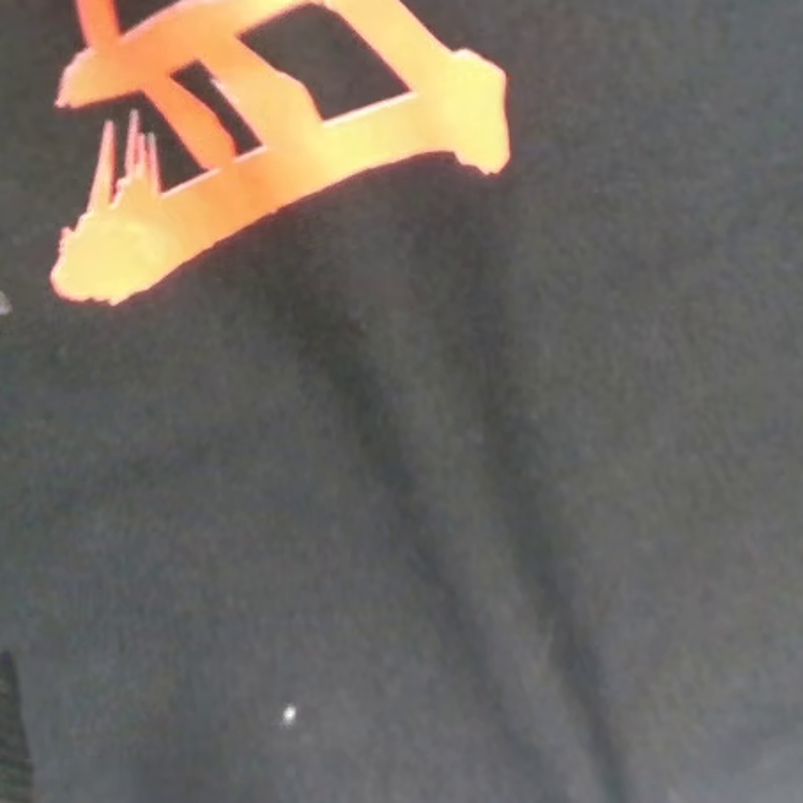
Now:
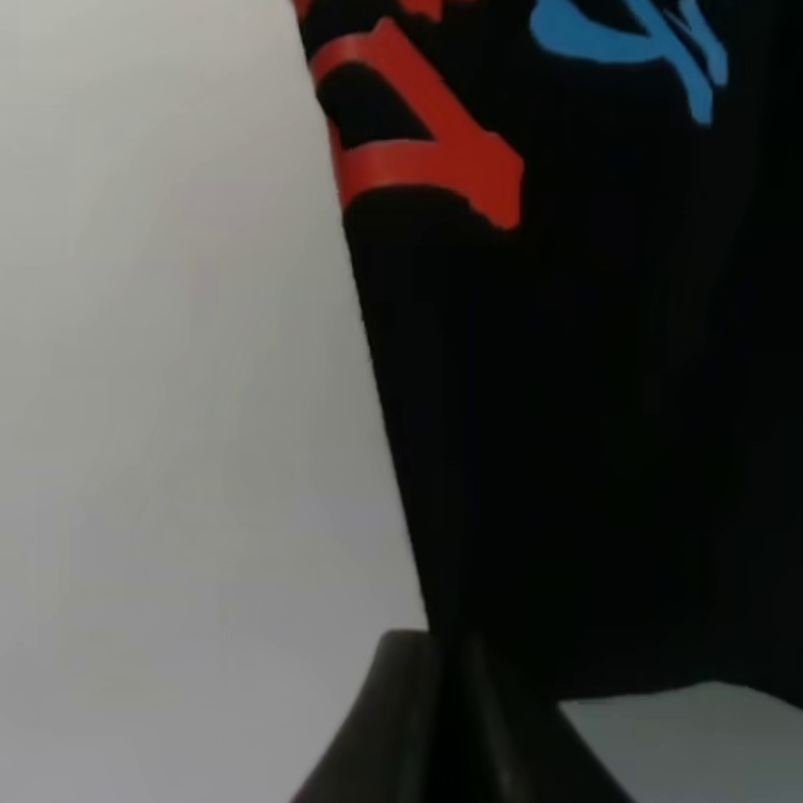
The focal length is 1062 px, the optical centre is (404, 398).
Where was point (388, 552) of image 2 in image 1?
out of view
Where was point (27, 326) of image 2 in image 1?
out of view
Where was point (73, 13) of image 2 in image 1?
out of view
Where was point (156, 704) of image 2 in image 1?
out of view
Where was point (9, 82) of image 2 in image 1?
out of view
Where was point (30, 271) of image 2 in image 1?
out of view
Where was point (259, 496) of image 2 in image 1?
out of view
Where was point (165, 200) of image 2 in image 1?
out of view
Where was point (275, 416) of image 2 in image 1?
out of view
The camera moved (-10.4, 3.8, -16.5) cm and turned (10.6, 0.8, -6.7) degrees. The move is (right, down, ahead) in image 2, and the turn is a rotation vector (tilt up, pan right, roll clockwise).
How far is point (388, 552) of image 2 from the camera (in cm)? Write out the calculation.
Same point in image 1: out of view, so can't triangulate
Depth by eye ≈ 31.1 cm
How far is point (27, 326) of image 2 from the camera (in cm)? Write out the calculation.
Same point in image 1: out of view, so can't triangulate
Depth by eye ≈ 31.2 cm
